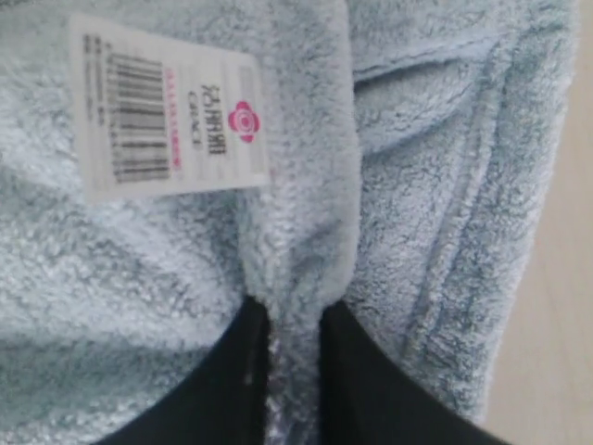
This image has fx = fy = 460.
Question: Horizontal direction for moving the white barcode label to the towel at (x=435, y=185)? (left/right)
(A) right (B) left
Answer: A

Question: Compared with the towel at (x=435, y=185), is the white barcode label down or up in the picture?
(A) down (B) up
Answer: B

